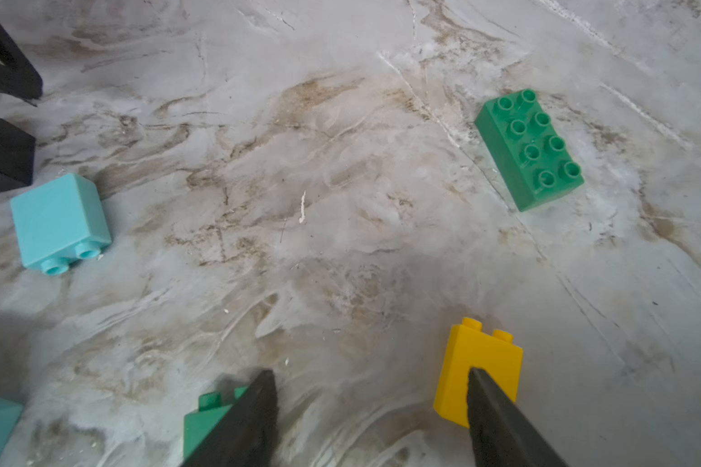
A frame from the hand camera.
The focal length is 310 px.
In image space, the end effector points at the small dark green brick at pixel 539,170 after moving up.
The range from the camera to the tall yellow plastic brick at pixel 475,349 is 0.14 m.
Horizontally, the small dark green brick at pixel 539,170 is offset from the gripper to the right.
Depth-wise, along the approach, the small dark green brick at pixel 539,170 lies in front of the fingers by 0.10 m.
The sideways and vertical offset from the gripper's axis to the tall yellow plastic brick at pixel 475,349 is 0.05 m to the right and 0.03 m down.
